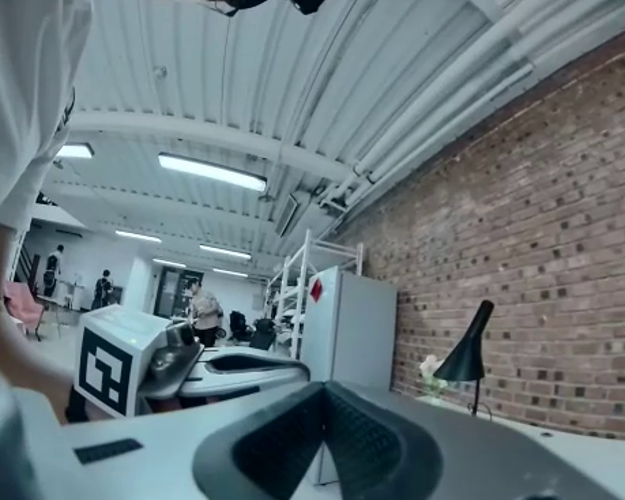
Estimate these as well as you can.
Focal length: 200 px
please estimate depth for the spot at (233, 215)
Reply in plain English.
It's roughly 3.69m from the lens.
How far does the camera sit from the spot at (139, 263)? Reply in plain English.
4.87m from the camera.
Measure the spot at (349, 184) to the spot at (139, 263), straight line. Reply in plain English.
Somewhere around 5.98m.
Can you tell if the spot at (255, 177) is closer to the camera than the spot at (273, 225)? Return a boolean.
true
